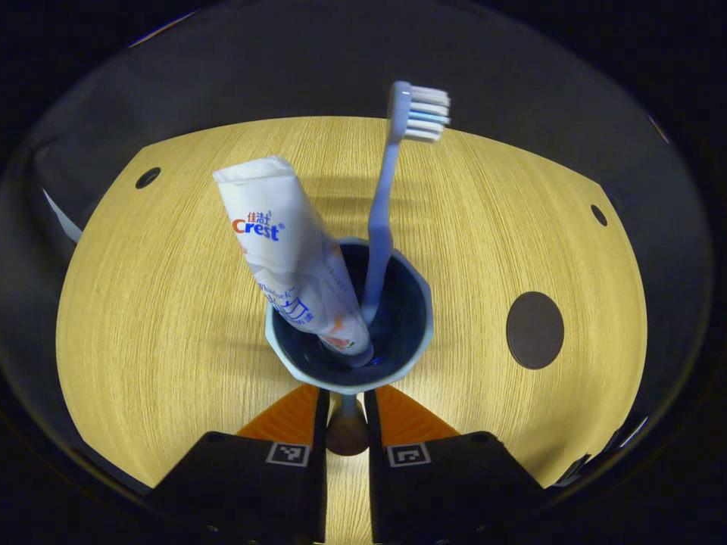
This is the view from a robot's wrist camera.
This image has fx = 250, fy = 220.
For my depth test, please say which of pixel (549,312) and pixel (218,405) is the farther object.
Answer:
pixel (549,312)
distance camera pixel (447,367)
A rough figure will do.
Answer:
200 mm
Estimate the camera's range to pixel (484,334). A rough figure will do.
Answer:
215 mm
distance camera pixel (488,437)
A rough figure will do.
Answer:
63 mm
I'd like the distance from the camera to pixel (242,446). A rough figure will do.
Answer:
57 mm
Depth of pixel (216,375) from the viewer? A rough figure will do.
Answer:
176 mm
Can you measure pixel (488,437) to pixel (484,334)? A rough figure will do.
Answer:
168 mm
